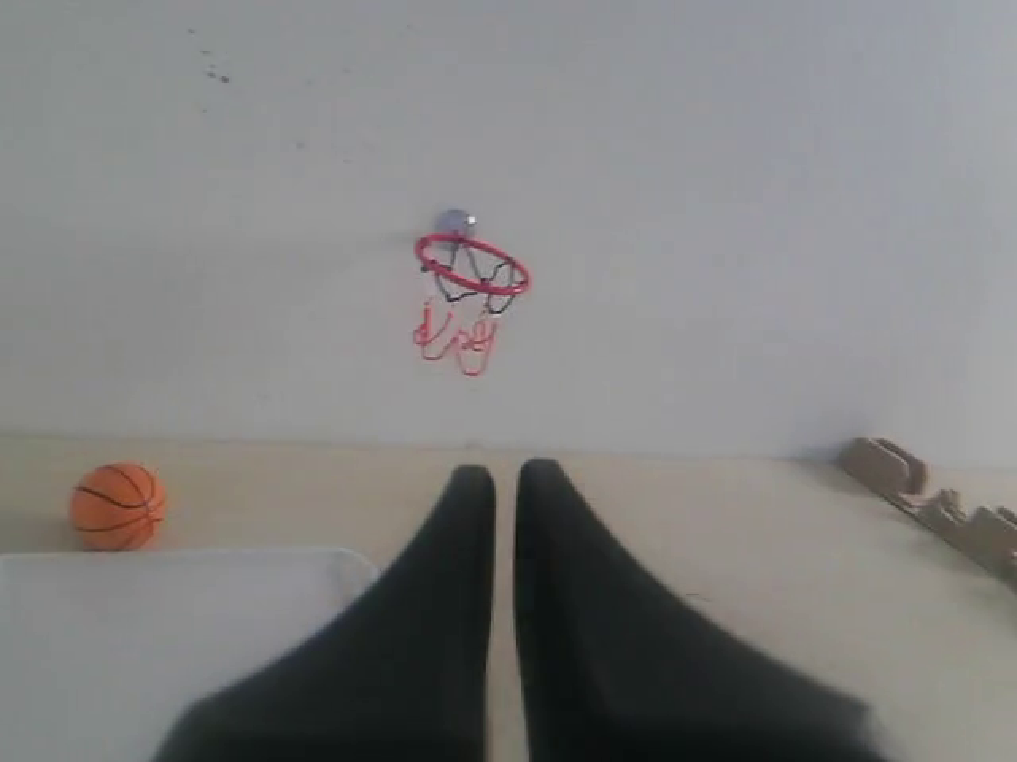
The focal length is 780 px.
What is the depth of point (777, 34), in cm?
75.6
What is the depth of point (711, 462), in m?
0.958
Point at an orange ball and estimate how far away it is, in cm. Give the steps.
Location: (118, 500)
Edges: (118, 462), (118, 550)
Span in pixels = 550 - 462 = 88 px
Actual span ~ 5.8 cm
Distance = focal length * actual span / span in pixels = 780 * 5.8 / 88 = 51.4 cm
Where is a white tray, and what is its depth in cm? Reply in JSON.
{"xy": [115, 642], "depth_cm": 47.1}
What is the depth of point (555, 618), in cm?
7.5
